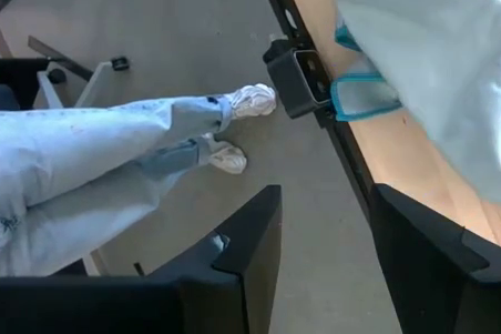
Per the wrist feed, pointing the jaws at the light blue towel at column 433, row 28 needs a move up.
The lateral offset of the light blue towel at column 433, row 28 from the gripper fingertips is 7.5 centimeters to the right.
Along where the gripper points, the separation between its tips and the light blue towel at column 433, row 28 is 15.0 centimeters.
